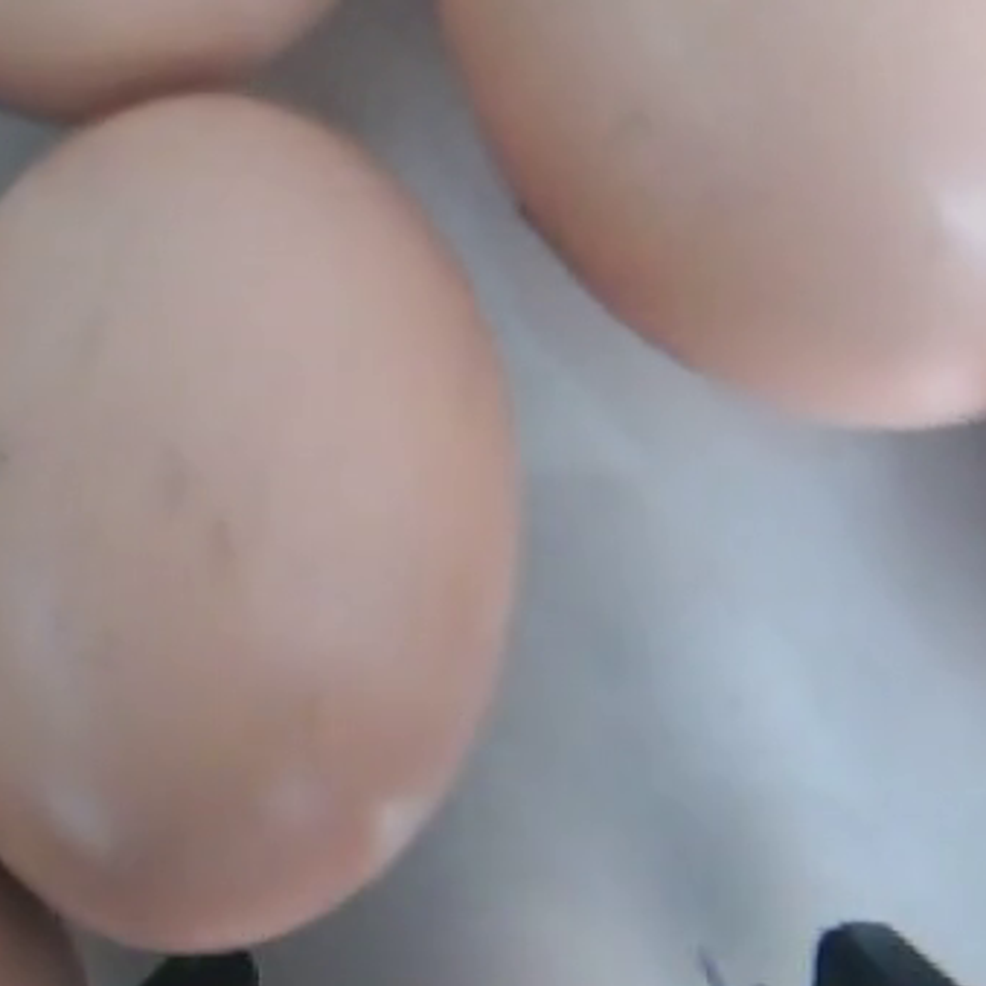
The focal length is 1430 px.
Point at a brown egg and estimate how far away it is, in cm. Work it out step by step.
Position in the image: (202, 524)
Endpoints: (203, 97), (203, 949)
Apparent span = 949 - 97 = 852 px
True span: about 5.4 cm
Depth = focal length * true span / apparent span = 1430 * 5.4 / 852 = 9.1 cm
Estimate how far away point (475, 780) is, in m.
0.13
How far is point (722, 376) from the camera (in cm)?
9.4
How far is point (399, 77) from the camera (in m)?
0.12
